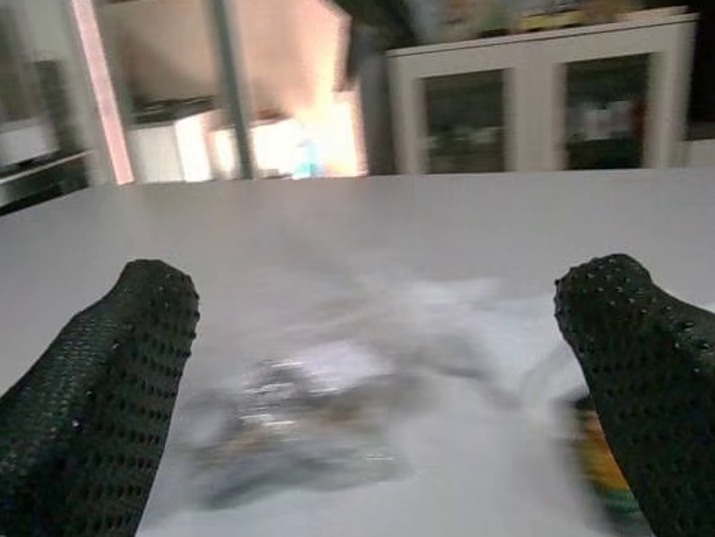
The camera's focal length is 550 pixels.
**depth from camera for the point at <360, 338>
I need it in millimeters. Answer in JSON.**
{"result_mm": 322}

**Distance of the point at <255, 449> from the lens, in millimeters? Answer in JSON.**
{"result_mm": 236}

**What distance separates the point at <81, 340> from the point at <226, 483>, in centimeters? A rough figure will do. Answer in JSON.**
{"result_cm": 18}

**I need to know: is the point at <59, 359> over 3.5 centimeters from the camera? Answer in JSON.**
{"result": true}

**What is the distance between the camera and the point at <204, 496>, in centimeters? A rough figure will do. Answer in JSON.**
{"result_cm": 23}

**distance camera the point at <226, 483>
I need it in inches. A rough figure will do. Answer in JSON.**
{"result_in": 9}

